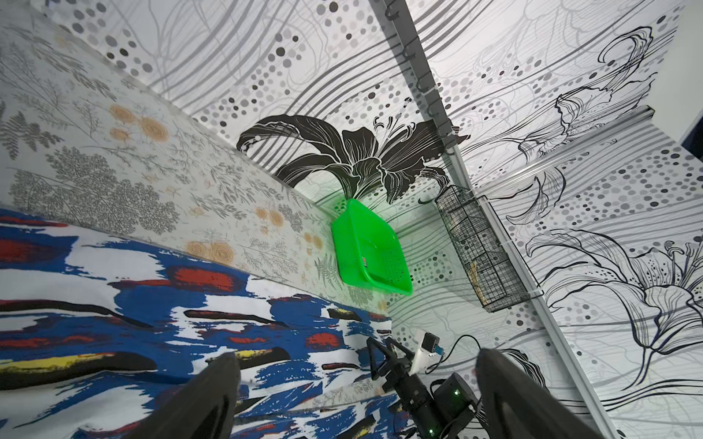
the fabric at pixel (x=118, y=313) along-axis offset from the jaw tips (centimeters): 14.3
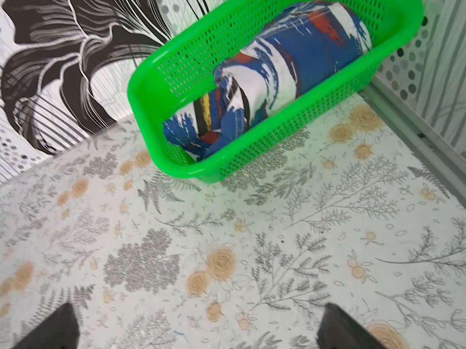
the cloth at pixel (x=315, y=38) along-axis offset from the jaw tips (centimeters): 32.2
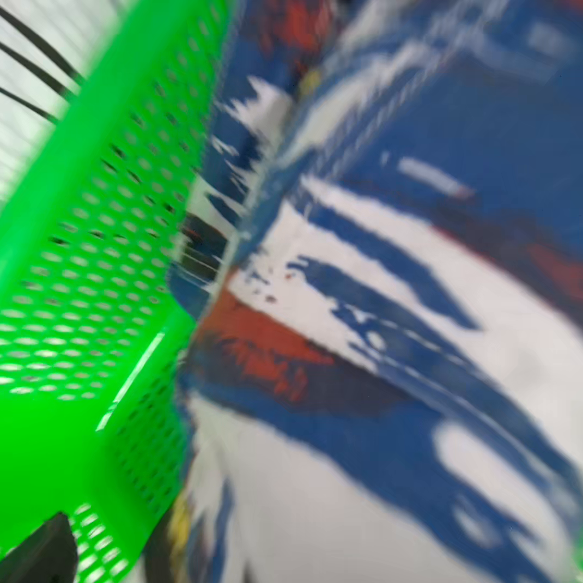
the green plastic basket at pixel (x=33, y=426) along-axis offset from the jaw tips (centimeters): 9.1
